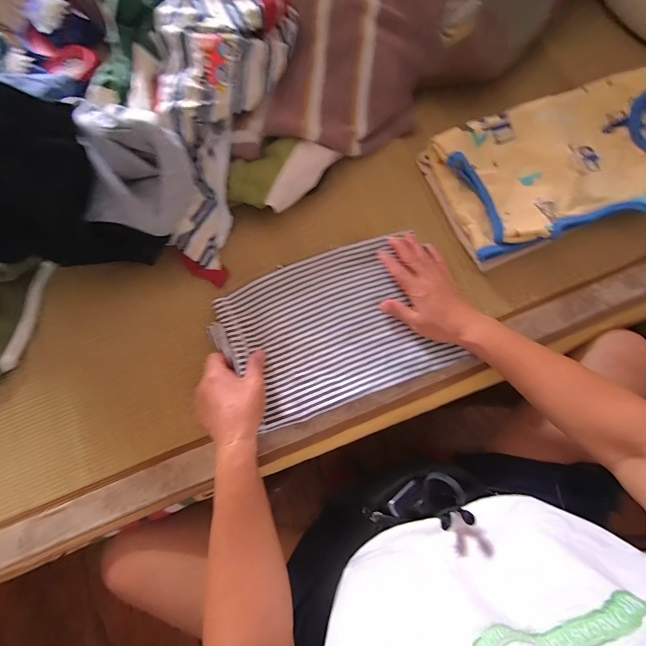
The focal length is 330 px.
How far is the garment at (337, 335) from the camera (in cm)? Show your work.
Edge pixels: (260, 432), (467, 353)
Actual span ≈ 30.4 cm
Span in the image = √((467 - 260)² + (432 - 353)²) = 222 px
Distance = focal length × actual span / span in the image = 330 × 30.4 / 222 = 45.2 cm
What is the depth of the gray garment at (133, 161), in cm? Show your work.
Edge pixels: (139, 109), (140, 231)
Actual span ≈ 15.5 cm
Span in the image = √((140 - 139)² + (231 - 109)²) = 122 px
Distance = focal length × actual span / span in the image = 330 × 15.5 / 122 = 41.9 cm
